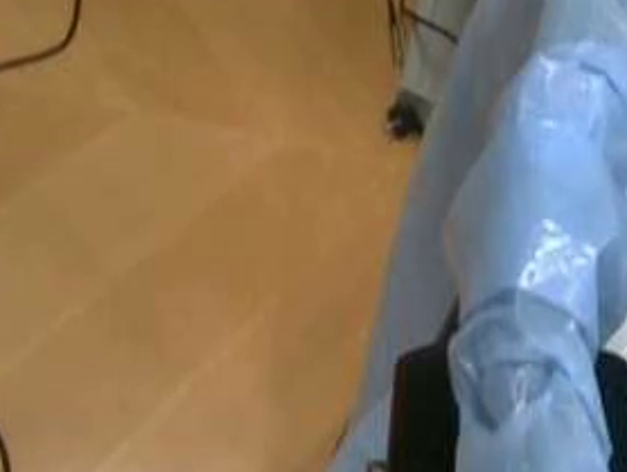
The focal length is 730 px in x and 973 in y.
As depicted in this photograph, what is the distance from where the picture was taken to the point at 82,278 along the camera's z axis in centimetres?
93.4

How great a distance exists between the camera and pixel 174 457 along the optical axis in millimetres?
866

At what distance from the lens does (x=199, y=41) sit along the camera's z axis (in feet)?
3.571

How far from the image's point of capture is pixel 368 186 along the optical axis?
103.8 centimetres

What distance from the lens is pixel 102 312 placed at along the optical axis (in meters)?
0.921

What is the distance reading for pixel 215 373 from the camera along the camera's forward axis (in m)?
0.909

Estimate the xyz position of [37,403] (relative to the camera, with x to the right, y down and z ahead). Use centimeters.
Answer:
(-30.4, 14.3, 87.1)

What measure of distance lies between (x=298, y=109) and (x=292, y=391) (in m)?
0.319

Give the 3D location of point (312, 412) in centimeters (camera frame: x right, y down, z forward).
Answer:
(0.2, 16.4, 90.6)

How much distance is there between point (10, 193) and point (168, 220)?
0.600 feet

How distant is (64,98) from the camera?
40.30 inches

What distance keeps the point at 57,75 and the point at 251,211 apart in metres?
0.282

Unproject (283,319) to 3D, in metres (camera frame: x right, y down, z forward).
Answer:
(-0.034, 0.081, 0.946)

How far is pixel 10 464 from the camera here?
0.843 m

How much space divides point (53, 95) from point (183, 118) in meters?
0.161

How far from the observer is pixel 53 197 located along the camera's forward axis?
38.19 inches

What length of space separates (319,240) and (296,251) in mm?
33

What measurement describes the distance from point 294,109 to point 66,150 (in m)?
0.296
